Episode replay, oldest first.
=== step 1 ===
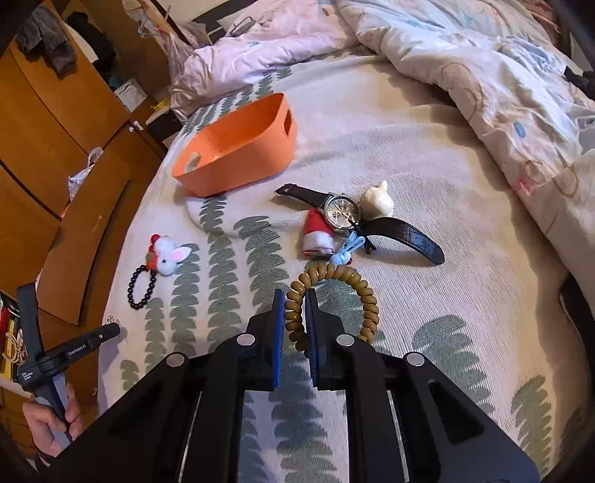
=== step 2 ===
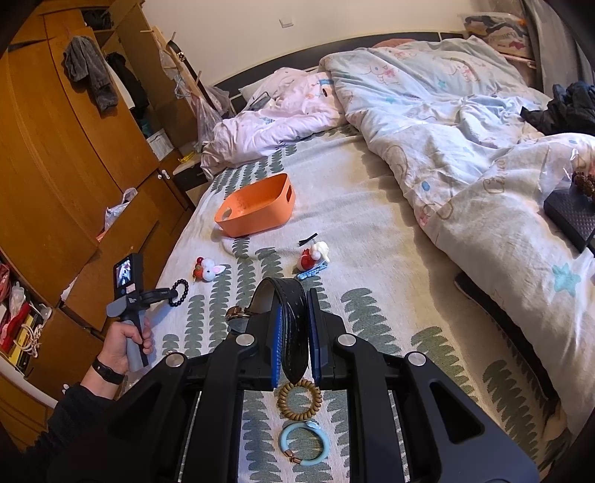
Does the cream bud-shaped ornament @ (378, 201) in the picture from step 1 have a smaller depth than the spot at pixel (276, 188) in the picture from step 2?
yes
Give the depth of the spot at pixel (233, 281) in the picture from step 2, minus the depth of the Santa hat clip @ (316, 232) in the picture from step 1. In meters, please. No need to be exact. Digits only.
0.27
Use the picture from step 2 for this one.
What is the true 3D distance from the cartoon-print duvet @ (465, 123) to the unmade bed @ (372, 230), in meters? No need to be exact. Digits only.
0.46
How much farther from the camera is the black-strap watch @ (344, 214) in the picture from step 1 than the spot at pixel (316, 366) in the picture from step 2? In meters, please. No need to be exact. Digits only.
0.14
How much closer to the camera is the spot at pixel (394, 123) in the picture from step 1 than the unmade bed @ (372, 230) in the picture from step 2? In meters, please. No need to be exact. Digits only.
0.14
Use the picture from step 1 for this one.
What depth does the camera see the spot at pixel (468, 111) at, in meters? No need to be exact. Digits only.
0.20
